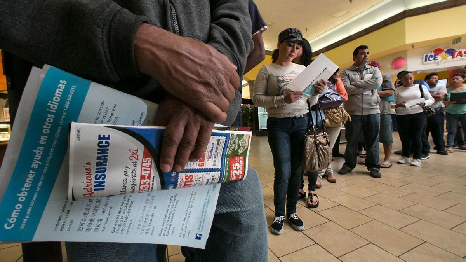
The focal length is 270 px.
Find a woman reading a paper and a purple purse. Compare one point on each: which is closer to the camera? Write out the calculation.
Woman reading a paper: at (286, 126), depth ≈ 211.8 cm
Purple purse: at (330, 98), depth ≈ 243.7 cm
Comparison: 211.8 < 243.7
Closer: woman reading a paper
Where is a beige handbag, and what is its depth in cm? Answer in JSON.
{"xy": [316, 145], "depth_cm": 208.9}
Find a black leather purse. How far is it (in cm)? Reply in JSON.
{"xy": [426, 108], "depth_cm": 401.4}
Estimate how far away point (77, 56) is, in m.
0.728
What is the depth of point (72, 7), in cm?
72.0
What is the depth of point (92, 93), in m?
0.722
